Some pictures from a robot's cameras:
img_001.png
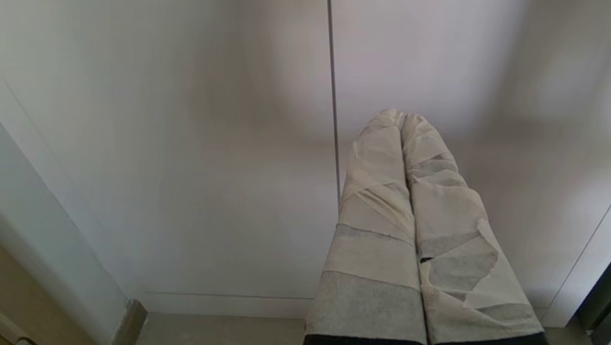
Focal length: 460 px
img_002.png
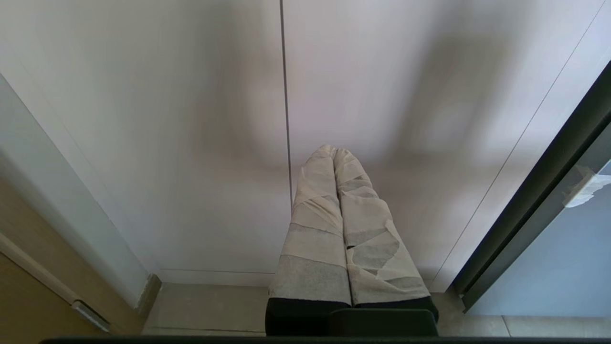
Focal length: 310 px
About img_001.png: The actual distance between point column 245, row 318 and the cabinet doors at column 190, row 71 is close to 717 mm.
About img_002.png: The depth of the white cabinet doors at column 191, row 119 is 584 mm.
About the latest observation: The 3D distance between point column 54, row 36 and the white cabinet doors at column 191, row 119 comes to 227 mm.
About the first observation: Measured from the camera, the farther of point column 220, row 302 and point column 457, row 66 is point column 220, row 302.
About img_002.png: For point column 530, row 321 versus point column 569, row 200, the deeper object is point column 530, row 321.
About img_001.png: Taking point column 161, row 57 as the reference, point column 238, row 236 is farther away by 284 mm.
